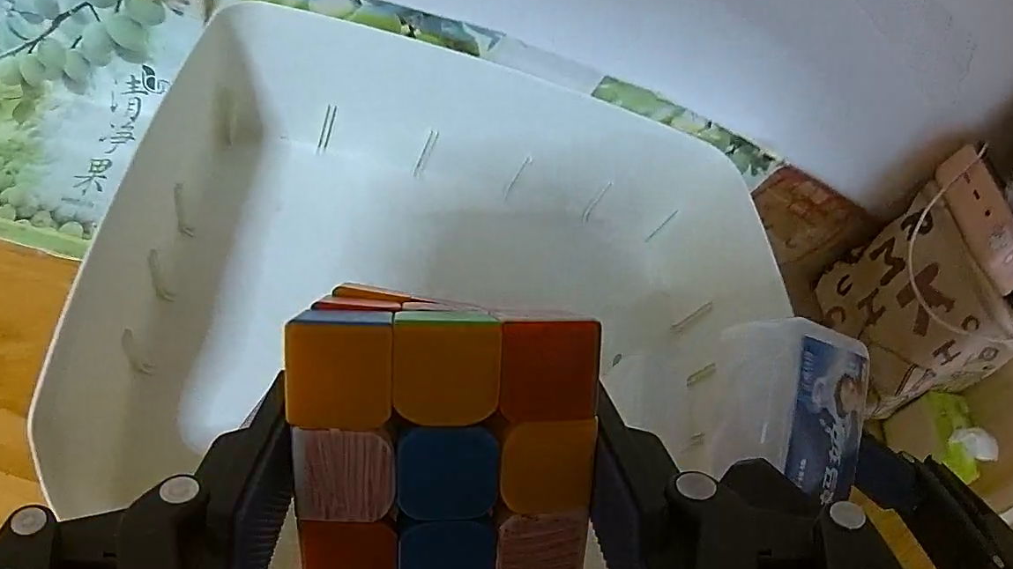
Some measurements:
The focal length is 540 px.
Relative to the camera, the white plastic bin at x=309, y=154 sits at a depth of 30.4 centimeters.
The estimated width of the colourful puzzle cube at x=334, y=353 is 1.7 centimeters.
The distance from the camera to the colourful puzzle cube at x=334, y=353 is 8.3 centimeters.
